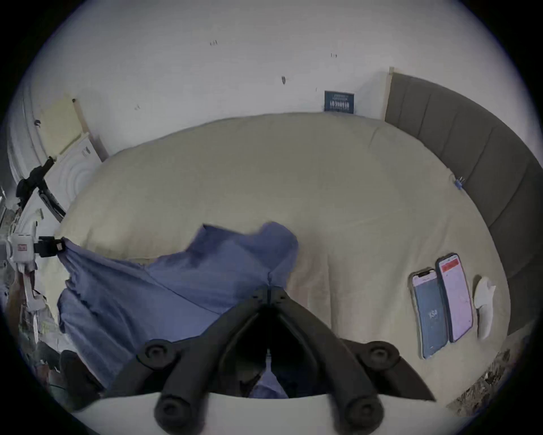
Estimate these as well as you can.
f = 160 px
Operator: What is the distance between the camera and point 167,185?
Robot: 14.8 in
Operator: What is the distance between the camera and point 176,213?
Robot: 12.0 in
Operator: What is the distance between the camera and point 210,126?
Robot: 28.2 in
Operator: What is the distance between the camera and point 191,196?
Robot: 13.1 in
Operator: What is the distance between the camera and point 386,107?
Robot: 23.6 in
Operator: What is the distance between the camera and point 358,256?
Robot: 8.5 in
